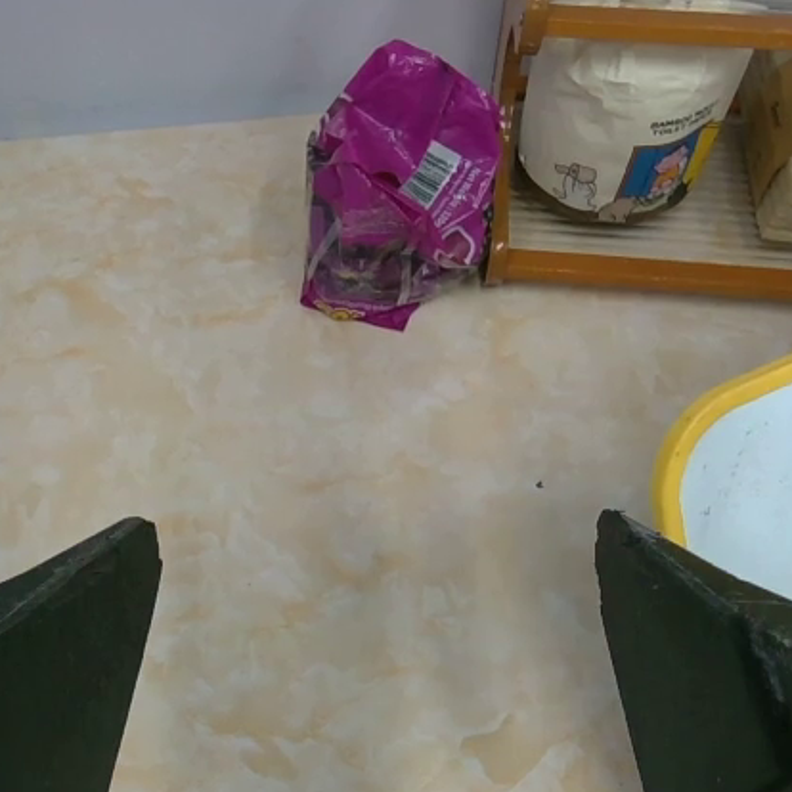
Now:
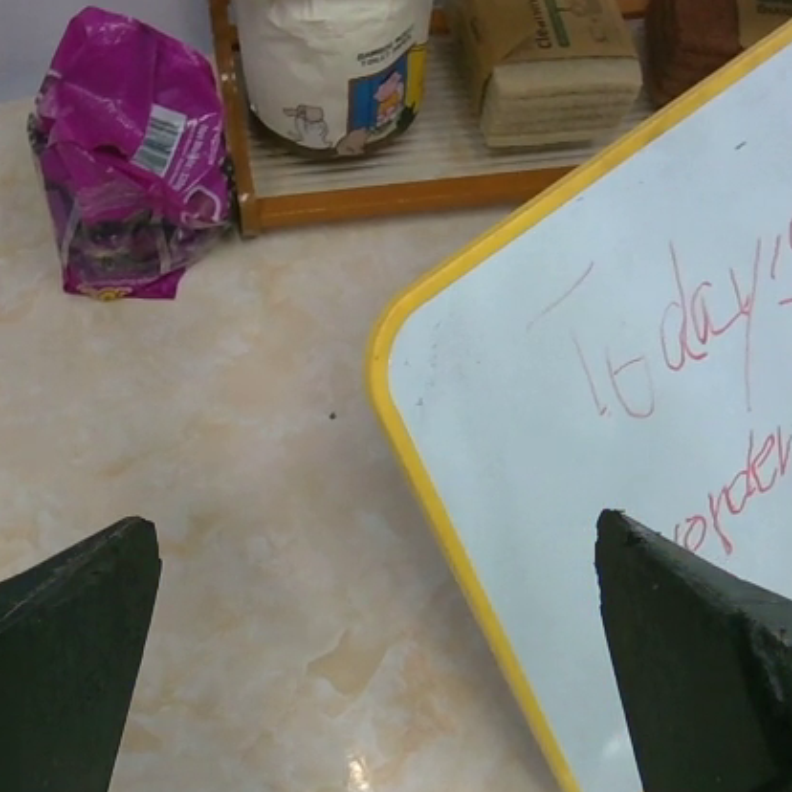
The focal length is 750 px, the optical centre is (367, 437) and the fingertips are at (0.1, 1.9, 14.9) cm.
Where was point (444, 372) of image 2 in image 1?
[742, 484]
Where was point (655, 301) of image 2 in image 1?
out of view
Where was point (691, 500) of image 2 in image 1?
out of view
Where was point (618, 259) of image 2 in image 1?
out of view
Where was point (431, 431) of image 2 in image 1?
[709, 544]
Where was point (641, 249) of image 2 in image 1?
out of view
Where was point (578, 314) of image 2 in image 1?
out of view
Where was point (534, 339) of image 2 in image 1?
out of view
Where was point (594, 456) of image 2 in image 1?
out of view
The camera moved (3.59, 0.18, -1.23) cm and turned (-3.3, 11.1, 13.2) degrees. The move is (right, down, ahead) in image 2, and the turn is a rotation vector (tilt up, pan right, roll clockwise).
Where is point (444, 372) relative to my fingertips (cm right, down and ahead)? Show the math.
In image 1: (742, 484)
Lens distortion: small
Corrected for the turn = (742, 484) rotated by (3.3, -11.1, -13.2) degrees = (572, 374)
Disparity in x = 572 - 444 = 128 px
Pixels from centre = 572 - 367 = 205 px
Depth = (focal length * move right - pixels from centre * move ahead) / disparity = (750 * 3.59 - 205 * (-1.23)) / 128 = (2692.5 - (-252.15)) / 128 = 2944.65 / 128 = 23.0 cm
Right of the camera = (x - centre x) * depth / focal length = (444 - 367) * 23.0 / 750 = 2.4 cm
Down from the camera = (y - centre y) * depth / focal length = (372 - 437) * 23.0 / 750 = -2.0 cm
Offset = (right, down, depth) - fingertips = (2.4, -2.0, 23.0) - (0.1, 1.9, 14.9) = (2.3, -3.9, 8.1) cm
Between the fingers? no
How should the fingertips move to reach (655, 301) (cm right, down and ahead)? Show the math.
In image 1: out of view, so can't triangulate
Estimated depth ~ 26.7 cm
Right of the camera = (x - centre x) * depth / focal length = (655 - 367) * 26.7 / 750 = 10.3 cm
Down from the camera = (y - centre y) * depth / focal length = (301 - 437) * 26.7 / 750 = -4.8 cm
Offset = (right, down, depth) - fingertips = (10.3, -4.8, 26.7) - (0.1, 1.9, 14.9) = (10.2, -6.7, 11.8) cm
Between the fingers? no
